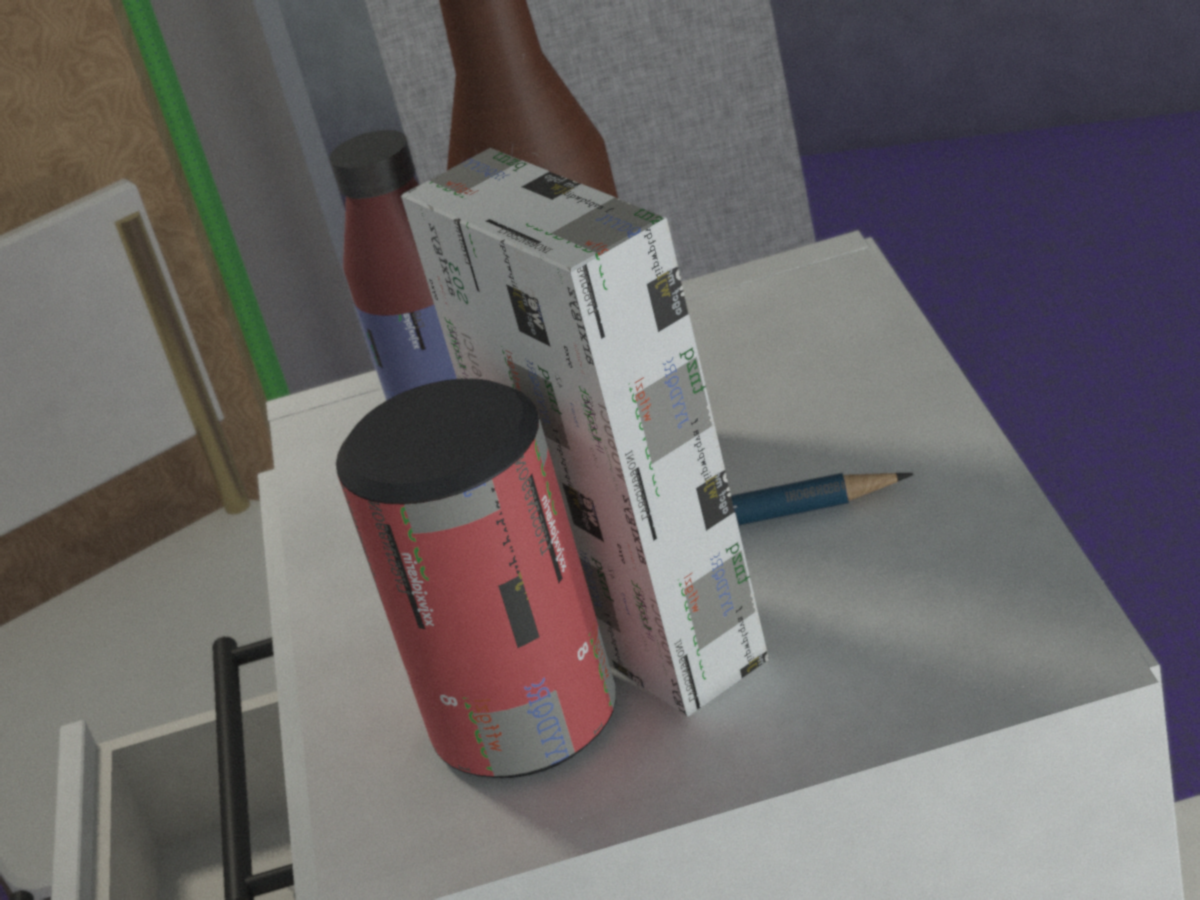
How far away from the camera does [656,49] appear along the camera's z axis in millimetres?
2298

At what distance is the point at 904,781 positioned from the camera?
0.692 metres

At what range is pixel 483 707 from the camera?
70.0 cm

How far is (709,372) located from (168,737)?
31.5 cm

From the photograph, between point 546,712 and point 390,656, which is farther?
point 390,656

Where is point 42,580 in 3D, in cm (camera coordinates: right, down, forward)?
(-64.8, 15.2, 251.4)

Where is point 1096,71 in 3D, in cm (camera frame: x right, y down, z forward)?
(82.0, -62.5, 357.3)

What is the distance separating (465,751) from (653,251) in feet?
0.598

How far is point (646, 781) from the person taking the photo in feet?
2.315

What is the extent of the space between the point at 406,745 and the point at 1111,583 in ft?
6.575

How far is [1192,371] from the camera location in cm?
296.2

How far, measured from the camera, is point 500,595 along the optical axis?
0.677 metres

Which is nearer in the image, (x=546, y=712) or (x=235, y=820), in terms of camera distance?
(x=546, y=712)

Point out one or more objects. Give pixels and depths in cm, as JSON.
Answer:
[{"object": "box", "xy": [604, 404], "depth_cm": 65.9}]

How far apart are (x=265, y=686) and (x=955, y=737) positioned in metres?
1.442

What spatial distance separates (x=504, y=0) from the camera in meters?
0.744

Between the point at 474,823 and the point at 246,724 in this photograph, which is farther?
the point at 246,724

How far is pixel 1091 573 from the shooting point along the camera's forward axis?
0.743 meters
